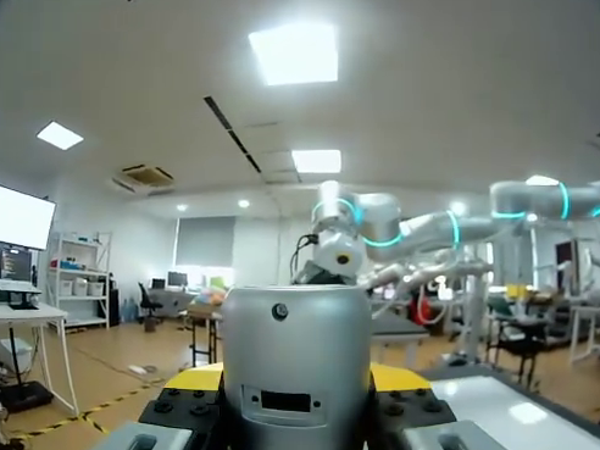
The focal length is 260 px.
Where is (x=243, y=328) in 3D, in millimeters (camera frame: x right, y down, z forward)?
(-17, 31, 72)

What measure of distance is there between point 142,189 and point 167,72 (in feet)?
10.227

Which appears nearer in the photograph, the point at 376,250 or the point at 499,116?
the point at 376,250

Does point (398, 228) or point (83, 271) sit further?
point (83, 271)

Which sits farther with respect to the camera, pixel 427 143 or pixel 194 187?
pixel 194 187

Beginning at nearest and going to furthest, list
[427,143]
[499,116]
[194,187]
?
[499,116] < [427,143] < [194,187]

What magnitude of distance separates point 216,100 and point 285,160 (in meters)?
1.447

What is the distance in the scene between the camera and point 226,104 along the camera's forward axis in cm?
219.8

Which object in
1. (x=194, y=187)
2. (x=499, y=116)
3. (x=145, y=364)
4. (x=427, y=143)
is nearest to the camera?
(x=499, y=116)

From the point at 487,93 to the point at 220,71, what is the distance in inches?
90.09

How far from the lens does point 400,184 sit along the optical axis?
3921 mm

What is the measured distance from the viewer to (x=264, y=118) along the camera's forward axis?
8.149 ft

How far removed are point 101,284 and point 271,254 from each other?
337.4 cm

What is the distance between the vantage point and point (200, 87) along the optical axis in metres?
1.920

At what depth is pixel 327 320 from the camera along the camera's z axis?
70 mm

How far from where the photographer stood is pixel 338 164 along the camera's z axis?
3417mm

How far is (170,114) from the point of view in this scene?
2.222m

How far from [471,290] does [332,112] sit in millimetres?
2117

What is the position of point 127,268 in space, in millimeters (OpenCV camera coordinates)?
(-3543, 795, 4392)

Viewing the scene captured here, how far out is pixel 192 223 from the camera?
5403 mm

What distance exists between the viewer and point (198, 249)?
5.252 m

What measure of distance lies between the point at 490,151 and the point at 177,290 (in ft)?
19.896

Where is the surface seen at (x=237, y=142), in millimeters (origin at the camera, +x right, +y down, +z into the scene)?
(-736, -995, 2897)
